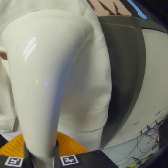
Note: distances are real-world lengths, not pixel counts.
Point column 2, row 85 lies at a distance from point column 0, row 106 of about 0.068m.
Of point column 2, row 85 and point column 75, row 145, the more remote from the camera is point column 2, row 85.
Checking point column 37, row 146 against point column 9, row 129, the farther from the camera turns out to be point column 9, row 129.
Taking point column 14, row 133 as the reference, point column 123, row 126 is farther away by 0.113m.
